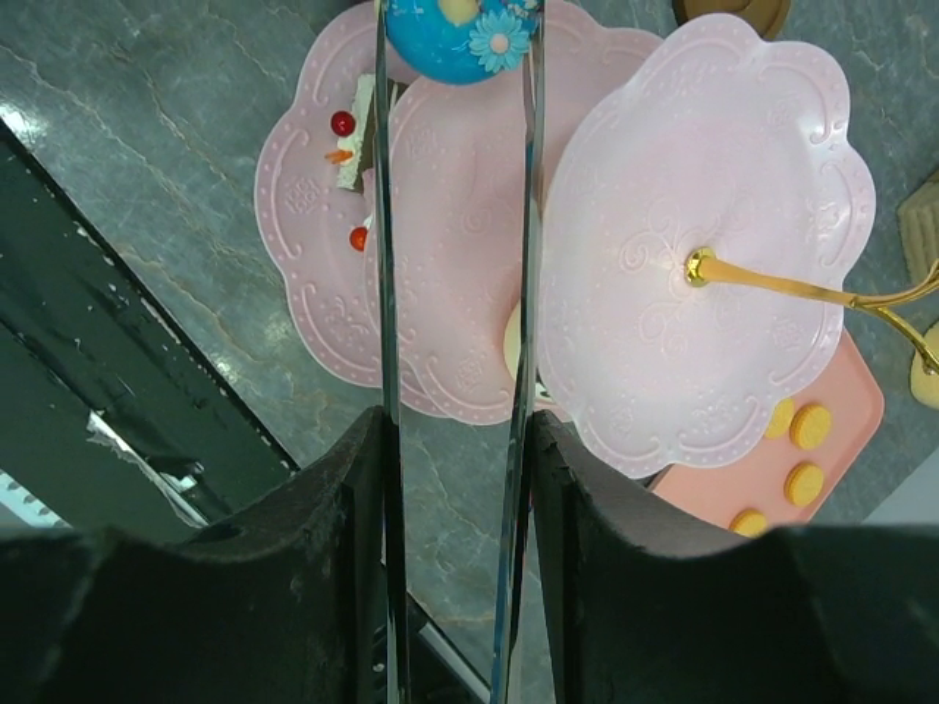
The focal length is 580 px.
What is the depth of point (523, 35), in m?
0.194
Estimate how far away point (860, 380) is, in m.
0.599
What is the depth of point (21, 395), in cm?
30.4
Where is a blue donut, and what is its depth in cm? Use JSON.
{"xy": [458, 43], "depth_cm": 19.6}
